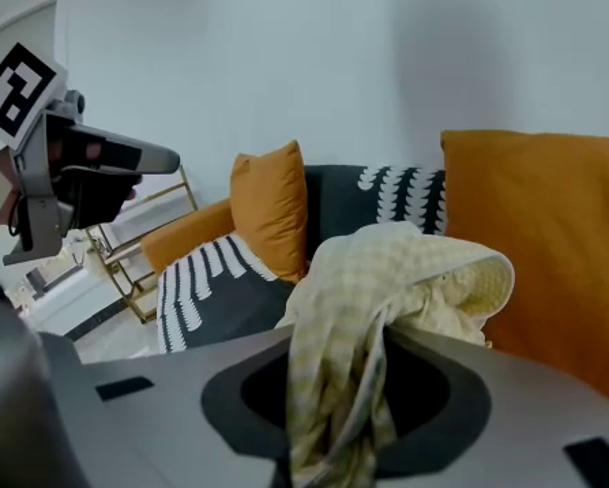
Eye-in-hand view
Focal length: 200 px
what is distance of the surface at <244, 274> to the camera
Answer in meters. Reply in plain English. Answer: Approximately 0.650m.
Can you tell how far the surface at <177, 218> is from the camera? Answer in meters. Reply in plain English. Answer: 1.345m or so.
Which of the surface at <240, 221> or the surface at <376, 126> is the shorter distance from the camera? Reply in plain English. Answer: That's the surface at <376, 126>.
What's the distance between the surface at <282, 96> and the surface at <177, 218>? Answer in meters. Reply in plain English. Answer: Somewhere around 1.137m.
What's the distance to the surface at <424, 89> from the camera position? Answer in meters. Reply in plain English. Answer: Somewhere near 0.253m.
